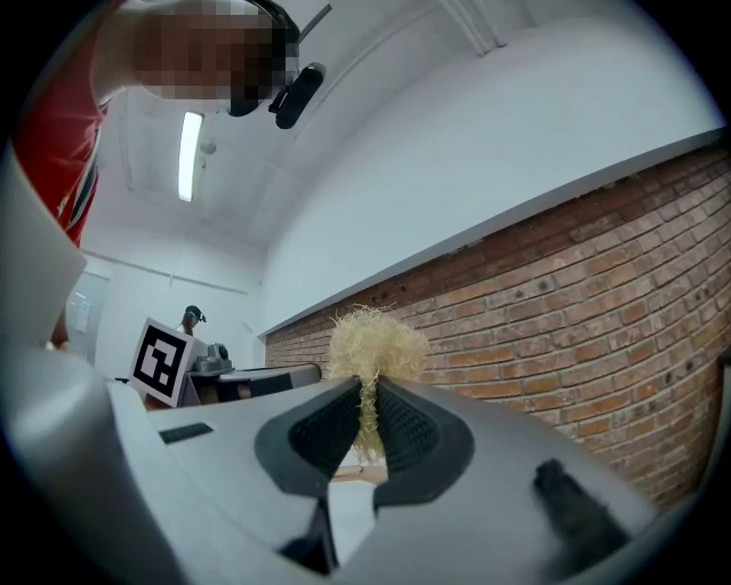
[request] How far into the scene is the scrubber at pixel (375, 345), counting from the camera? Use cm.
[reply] 10.4 cm
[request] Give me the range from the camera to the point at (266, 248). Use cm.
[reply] 300.0 cm
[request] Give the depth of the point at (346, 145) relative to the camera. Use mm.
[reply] 1500 mm
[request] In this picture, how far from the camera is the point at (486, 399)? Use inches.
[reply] 18.5 in
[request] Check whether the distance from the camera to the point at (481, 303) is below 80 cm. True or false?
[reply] True
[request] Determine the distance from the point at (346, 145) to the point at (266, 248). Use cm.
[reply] 239.3 cm
